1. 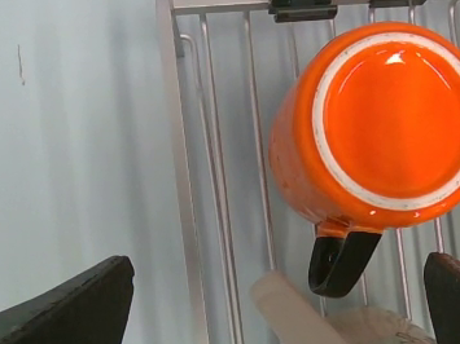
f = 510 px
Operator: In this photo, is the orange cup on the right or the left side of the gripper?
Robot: right
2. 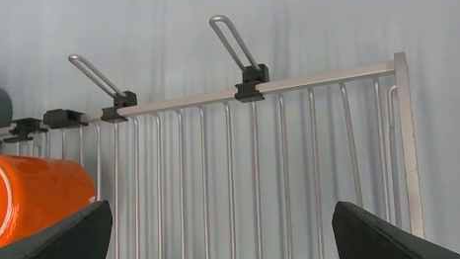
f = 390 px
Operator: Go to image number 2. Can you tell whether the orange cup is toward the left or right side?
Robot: left
